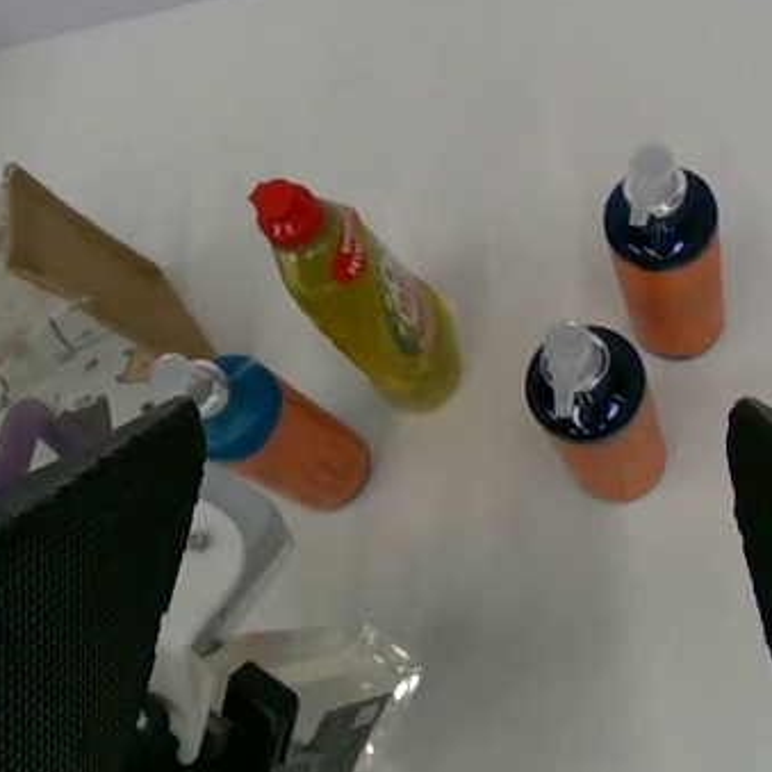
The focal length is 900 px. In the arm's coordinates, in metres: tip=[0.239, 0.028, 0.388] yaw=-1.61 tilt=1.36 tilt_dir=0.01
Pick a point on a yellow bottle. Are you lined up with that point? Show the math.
Yellow bottle: at (388, 324)
Going straight down, the gripper lands at: (651, 644)
Gap right in the image: about -0.116 m
Gap up in the image: about 0.153 m
Image right, in the arm's axes = (cos(yaw), sin(yaw)) = (cos(-1.61), sin(-1.61)) = (-0.039, -0.999)
Image up, in the arm's axes = (-sin(yaw), cos(yaw)) = (0.999, -0.039)
Move = gap right * image right + gap up * image up = -0.116 * (-0.039, -0.999) + 0.153 * (0.999, -0.039) = (0.157, 0.110) m
Goal = tip + move = (0.239, 0.028) + (0.157, 0.110) = (0.396, 0.138) m
Length of the move = sqrt(0.157^2 + 0.110^2) = 0.192 m
Lined up (within 0.02 m)? 0.192 >= 0.02, so no
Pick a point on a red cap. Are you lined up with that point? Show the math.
Red cap: at (288, 210)
Going straight down, the gripper lands at: (651, 644)
Gap right in the image: about -0.131 m
Gap up in the image: about 0.167 m
Image right, in the arm's axes = (cos(yaw), sin(yaw)) = (cos(-1.61), sin(-1.61)) = (-0.039, -0.999)
Image up, in the arm's axes = (-sin(yaw), cos(yaw)) = (0.999, -0.039)
Move = gap right * image right + gap up * image up = -0.131 * (-0.039, -0.999) + 0.167 * (0.999, -0.039) = (0.172, 0.124) m
Goal = tip + move = (0.239, 0.028) + (0.172, 0.124) = (0.411, 0.152) m
Length of the move = sqrt(0.172^2 + 0.124^2) = 0.212 m
Lined up (within 0.02 m)? 0.212 >= 0.02, so no
